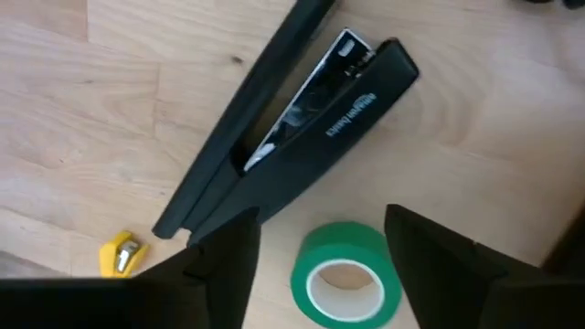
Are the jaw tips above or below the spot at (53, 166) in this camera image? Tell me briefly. In the camera image, the jaw tips are below the spot at (53, 166).
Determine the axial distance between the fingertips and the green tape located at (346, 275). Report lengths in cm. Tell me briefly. Around 5.8 centimetres forward.
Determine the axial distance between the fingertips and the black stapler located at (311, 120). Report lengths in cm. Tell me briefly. Around 3.2 centimetres forward.
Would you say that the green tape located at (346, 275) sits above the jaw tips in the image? No.
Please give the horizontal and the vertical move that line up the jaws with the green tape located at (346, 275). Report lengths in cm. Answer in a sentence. The offset is 2.3 centimetres right and 7.8 centimetres down.
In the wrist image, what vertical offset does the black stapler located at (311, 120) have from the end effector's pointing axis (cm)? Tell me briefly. Should be 2.9 centimetres up.
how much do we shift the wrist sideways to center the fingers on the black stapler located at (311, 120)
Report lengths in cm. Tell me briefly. 0.3 centimetres left, more or less.
